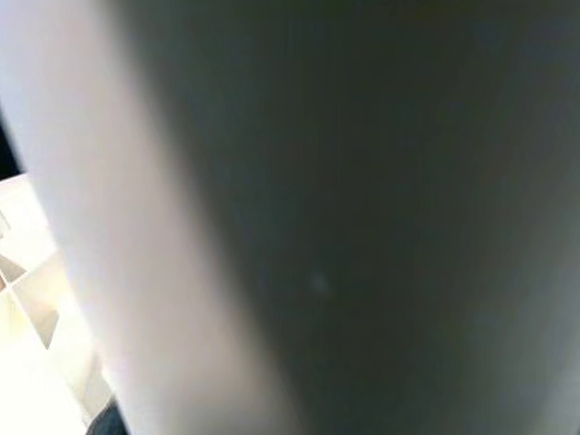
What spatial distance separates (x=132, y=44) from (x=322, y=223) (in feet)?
0.076

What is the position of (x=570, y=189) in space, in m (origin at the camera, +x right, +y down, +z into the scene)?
(0.030, -0.003, 0.057)

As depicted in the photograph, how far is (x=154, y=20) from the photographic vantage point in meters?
0.044

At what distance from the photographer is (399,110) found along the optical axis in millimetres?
44

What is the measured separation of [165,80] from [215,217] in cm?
1.3

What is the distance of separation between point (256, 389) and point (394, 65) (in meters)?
0.034

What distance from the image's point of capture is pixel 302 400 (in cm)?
5.4

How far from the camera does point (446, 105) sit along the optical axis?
0.148ft

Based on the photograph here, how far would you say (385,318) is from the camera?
52 mm

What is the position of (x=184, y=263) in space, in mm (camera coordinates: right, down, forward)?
(-10, 5, 51)

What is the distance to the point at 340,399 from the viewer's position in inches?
2.16

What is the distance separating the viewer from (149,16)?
4.5 centimetres

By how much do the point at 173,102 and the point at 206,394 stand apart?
0.031 m

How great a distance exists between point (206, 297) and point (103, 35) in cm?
2.6

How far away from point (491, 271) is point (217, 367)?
3.0 centimetres

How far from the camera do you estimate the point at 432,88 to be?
4.4 cm

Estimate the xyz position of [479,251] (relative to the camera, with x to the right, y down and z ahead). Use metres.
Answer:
(0.019, 0.003, 0.051)

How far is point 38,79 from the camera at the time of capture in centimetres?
4.9
